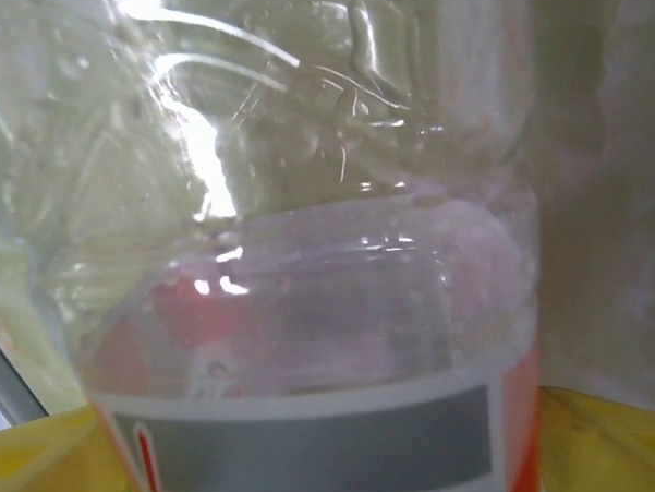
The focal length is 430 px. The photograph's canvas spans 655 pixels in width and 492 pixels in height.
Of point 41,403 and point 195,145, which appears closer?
point 195,145

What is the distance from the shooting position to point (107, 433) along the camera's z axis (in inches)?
3.13

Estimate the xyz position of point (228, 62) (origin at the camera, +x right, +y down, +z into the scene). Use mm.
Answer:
(-20, -37, 85)

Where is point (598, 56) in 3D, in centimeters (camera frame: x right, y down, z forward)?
(5.2, -3.6, 8.0)

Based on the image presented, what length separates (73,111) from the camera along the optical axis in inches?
3.62

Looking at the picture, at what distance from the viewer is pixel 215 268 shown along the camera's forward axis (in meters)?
0.097

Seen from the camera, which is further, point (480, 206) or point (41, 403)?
point (41, 403)

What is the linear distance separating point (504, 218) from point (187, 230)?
7.2cm

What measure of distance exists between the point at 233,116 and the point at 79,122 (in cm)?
3.5

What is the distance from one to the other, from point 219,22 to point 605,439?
0.331ft

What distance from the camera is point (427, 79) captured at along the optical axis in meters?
0.084

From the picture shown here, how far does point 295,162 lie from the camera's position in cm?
9.3

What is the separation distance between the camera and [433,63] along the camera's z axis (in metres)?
0.083

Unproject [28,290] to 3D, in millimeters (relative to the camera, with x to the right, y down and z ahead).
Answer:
(-79, 12, 111)

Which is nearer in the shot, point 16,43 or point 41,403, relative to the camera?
point 16,43

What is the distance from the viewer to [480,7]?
78 millimetres

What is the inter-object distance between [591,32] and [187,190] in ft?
0.286

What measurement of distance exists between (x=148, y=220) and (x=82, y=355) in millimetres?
45

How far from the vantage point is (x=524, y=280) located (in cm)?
9.8

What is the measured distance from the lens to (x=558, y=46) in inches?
3.14
